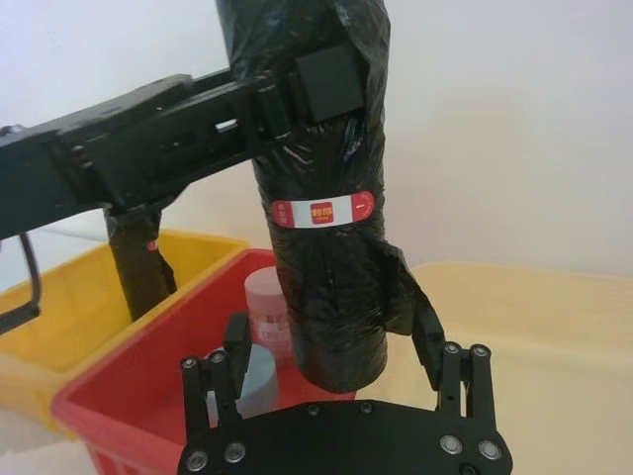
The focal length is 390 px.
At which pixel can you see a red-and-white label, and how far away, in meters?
(321, 210), 0.133 meters

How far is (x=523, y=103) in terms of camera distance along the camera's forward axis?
35.2 cm

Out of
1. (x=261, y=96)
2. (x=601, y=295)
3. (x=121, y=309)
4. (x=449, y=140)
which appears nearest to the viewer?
(x=261, y=96)

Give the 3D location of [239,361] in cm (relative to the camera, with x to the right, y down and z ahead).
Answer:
(-3.1, 5.0, 15.4)

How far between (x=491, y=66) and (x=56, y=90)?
584mm

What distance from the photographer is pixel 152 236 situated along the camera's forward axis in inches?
15.71

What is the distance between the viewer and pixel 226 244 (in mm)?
454

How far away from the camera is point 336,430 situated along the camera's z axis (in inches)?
4.16

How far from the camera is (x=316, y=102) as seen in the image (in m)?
0.11

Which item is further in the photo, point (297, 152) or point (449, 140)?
point (449, 140)

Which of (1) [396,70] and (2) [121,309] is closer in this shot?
(1) [396,70]

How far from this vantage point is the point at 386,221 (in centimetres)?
44.9

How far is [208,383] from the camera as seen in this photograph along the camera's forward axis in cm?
14.3

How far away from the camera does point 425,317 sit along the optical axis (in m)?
0.16

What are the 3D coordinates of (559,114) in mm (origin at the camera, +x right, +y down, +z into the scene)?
(217, -111, 346)

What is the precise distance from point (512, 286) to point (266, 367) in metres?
0.24

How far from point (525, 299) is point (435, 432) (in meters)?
0.30

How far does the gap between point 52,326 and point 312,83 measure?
0.43 meters
